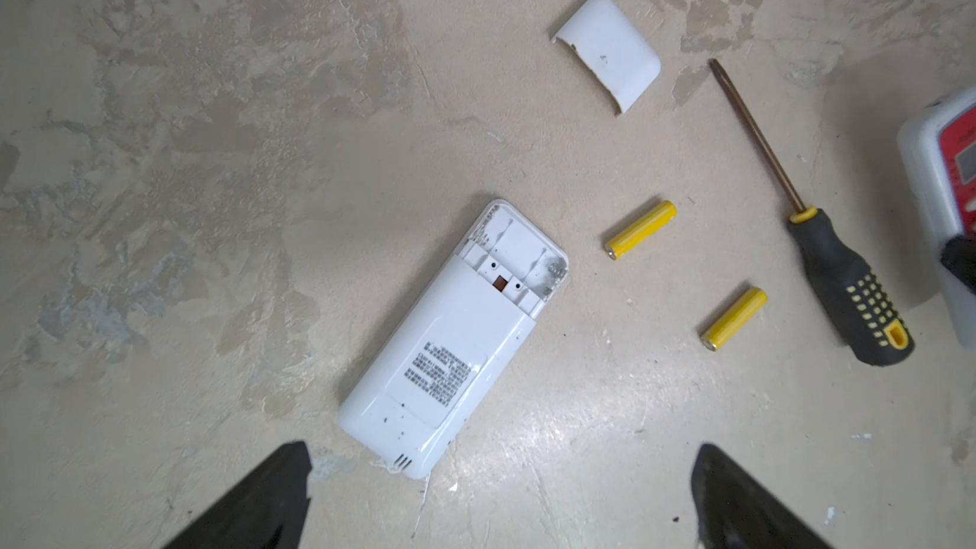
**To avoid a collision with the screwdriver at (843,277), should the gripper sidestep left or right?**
left

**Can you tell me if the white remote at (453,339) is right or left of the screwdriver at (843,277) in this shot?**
left

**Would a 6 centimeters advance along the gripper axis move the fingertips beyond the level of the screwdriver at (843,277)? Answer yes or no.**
no

